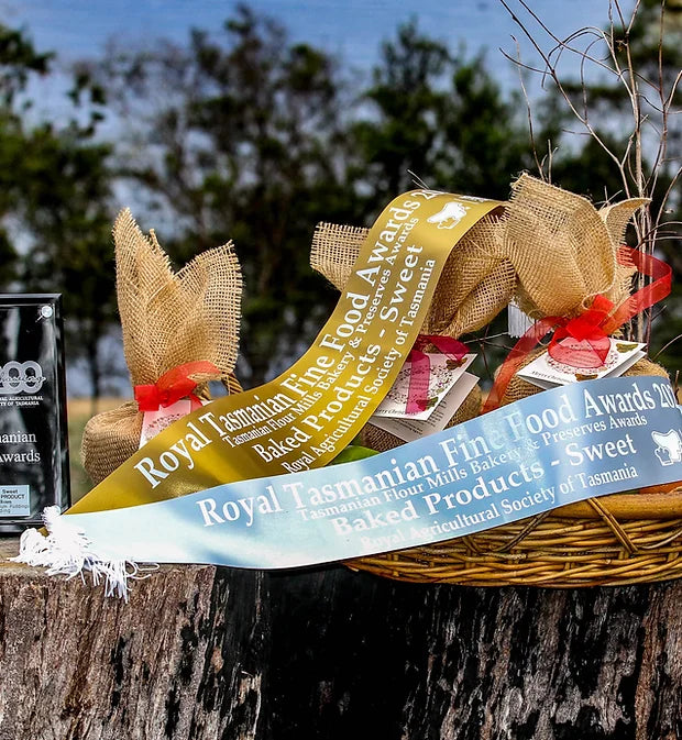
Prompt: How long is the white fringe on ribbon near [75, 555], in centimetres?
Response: 9.6

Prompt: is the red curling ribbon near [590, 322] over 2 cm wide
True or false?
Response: true

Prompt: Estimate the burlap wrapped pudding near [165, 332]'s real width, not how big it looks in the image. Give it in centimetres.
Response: 10.6

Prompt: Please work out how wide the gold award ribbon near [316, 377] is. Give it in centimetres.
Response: 7.4

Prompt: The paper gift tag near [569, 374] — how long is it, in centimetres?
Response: 10.2

